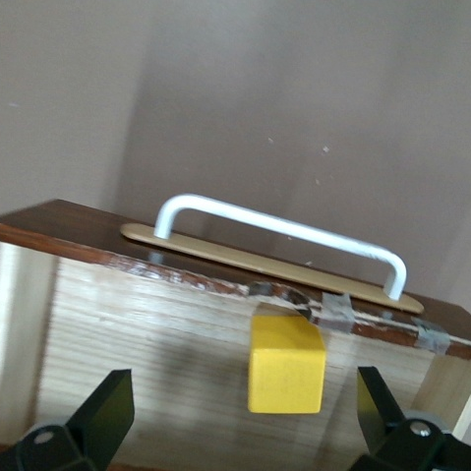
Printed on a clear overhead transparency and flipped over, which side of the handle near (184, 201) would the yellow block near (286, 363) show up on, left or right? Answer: Left
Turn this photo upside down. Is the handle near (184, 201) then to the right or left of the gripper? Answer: Right
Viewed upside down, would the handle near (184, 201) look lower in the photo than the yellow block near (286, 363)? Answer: Yes
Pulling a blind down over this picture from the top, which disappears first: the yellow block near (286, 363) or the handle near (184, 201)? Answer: The handle
